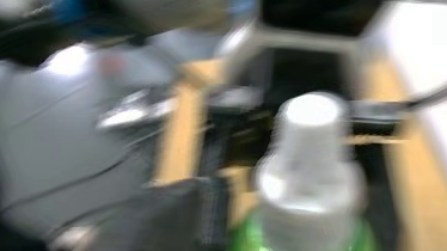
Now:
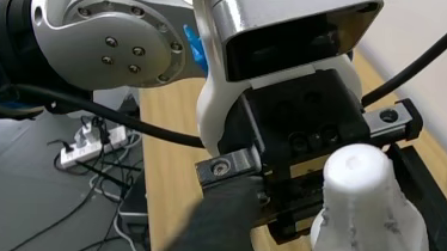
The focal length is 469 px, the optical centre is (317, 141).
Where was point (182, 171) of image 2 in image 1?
hidden
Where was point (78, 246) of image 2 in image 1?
[101, 203]
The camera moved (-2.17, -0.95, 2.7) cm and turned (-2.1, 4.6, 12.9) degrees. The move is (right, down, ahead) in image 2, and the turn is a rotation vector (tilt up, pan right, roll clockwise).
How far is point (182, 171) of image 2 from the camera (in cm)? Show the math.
Same point in image 1: hidden, so can't triangulate
Estimated depth ~ 49.0 cm
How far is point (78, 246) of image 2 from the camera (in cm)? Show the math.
Same point in image 1: (101, 203)
Lens distortion: small
Corrected for the turn = (101, 203) rotated by (2.1, -4.6, -12.9) degrees = (74, 240)
Parallax in y = 240 - 246 = -6 px, too small to triangulate
Estimated depth ~ 126.3 cm
